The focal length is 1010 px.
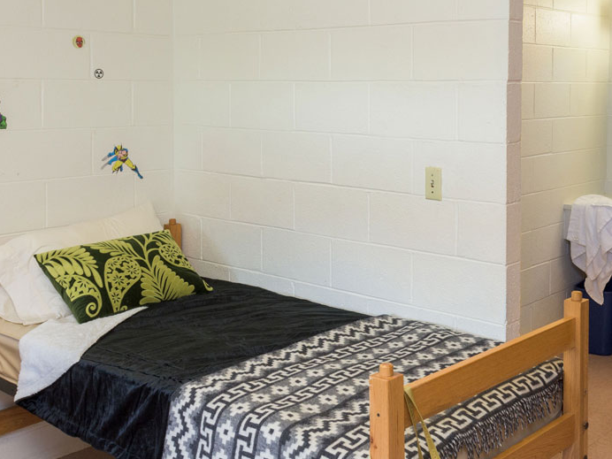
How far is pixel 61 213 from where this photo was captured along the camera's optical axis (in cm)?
384

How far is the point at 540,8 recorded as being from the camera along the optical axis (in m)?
4.66

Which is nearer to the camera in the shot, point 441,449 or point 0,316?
point 441,449

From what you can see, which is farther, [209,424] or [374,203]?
[374,203]

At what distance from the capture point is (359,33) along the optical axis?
344cm

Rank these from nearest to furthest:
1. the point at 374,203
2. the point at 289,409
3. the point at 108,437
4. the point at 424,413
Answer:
the point at 424,413, the point at 289,409, the point at 108,437, the point at 374,203

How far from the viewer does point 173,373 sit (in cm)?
286

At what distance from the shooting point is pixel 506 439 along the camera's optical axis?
2.47 metres

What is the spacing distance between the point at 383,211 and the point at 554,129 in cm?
172

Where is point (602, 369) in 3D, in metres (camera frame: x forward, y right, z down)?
(4.86, 1.47, 0.69)

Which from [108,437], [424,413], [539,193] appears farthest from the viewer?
[539,193]

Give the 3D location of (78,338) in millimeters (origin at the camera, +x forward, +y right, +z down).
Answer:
(3235, -706, 343)

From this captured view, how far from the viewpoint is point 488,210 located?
3.12m

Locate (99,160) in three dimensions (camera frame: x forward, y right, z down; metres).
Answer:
(3.92, -0.77, -0.26)

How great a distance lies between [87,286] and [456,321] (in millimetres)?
1239

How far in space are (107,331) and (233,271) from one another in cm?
84

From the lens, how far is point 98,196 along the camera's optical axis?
3940mm

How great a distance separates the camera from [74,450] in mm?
3957

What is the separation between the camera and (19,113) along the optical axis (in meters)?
3.68

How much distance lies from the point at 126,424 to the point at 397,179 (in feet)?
3.94

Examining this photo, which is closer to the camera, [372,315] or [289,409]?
[289,409]

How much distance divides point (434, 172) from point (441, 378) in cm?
124

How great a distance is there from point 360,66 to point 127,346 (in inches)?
47.6
